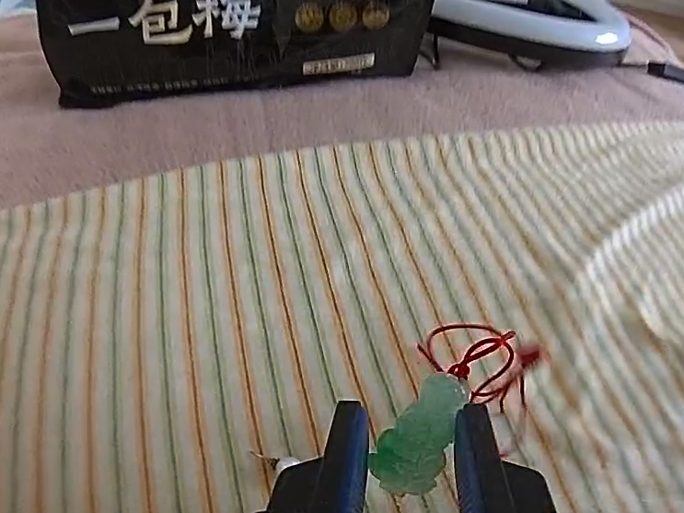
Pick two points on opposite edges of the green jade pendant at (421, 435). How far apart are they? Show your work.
Actual size ≈ 2.9 cm
Endpoints: (390, 492), (454, 376)
Apparent size = √((454 - 390)² + (492 - 376)²) = 132 px
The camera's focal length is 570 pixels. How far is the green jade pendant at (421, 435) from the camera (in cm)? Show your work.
Depth = focal length × actual size / apparent size = 570 × 2.9 / 132 = 12.5 cm
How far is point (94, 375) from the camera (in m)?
0.17
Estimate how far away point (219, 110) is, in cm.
30.0
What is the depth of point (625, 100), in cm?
39.7
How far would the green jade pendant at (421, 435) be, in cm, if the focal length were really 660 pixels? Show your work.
Depth = focal length × actual size / apparent size = 660 × 2.9 / 132 = 14.5 cm
